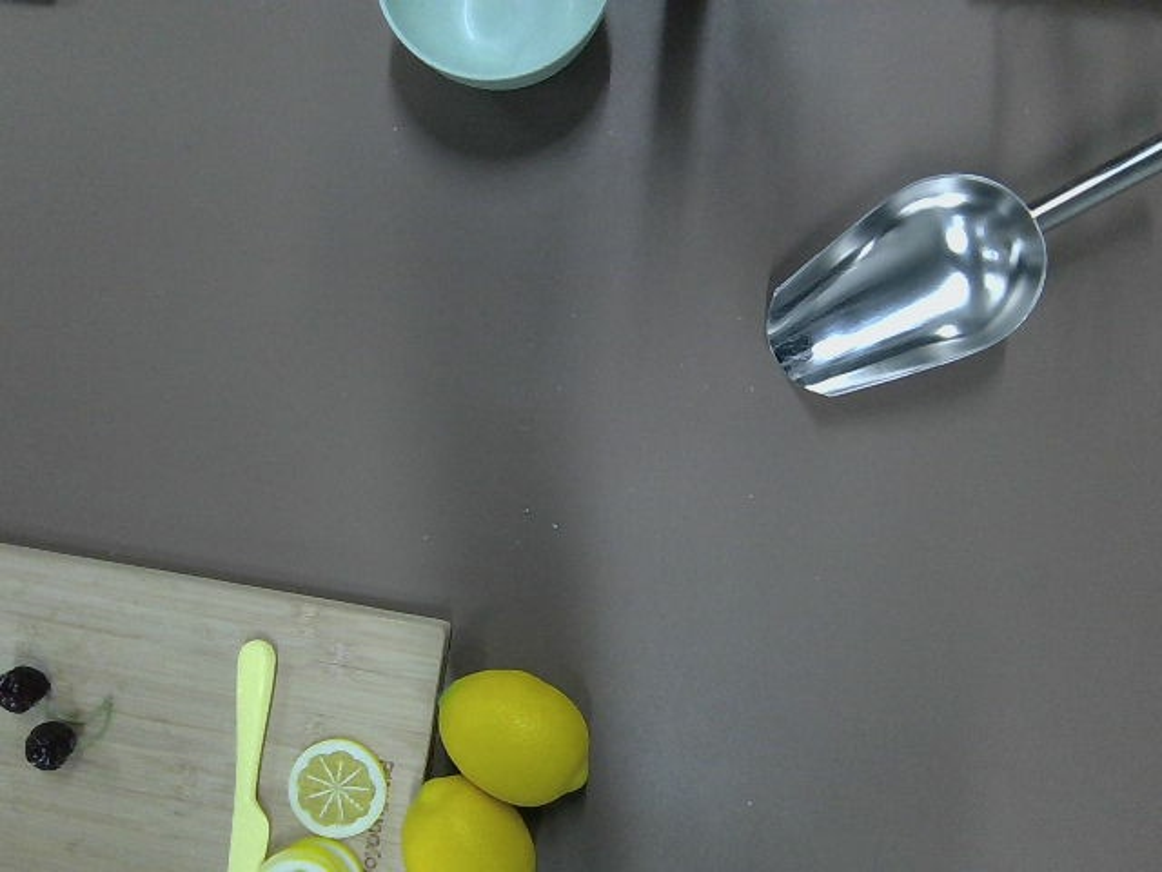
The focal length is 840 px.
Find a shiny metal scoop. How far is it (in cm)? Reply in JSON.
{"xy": [934, 277], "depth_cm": 46.8}
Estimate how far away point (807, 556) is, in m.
0.495
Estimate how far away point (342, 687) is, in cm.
49.8
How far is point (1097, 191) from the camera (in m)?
0.440
